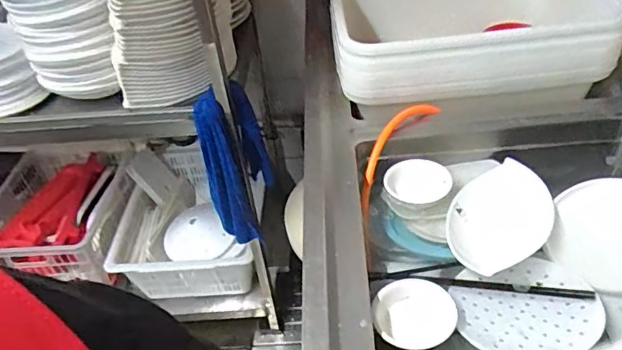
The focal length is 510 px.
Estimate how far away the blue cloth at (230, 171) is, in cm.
119.0
